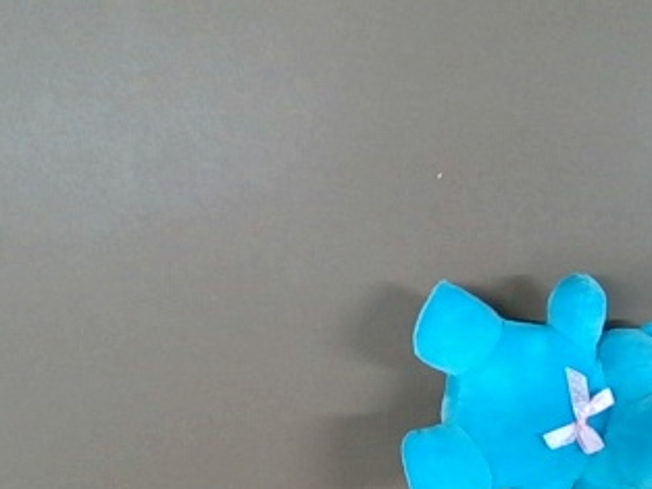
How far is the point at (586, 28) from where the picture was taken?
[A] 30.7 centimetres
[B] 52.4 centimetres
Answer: [B] 52.4 centimetres
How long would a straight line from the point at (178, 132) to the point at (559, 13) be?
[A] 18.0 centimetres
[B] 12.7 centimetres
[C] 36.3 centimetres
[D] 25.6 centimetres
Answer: [D] 25.6 centimetres
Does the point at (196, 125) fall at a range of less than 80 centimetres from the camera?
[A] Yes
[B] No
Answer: [A] Yes
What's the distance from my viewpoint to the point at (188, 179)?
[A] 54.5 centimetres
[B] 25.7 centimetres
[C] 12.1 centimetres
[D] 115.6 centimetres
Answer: [A] 54.5 centimetres
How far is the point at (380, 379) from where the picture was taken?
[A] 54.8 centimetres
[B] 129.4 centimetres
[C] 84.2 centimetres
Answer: [A] 54.8 centimetres
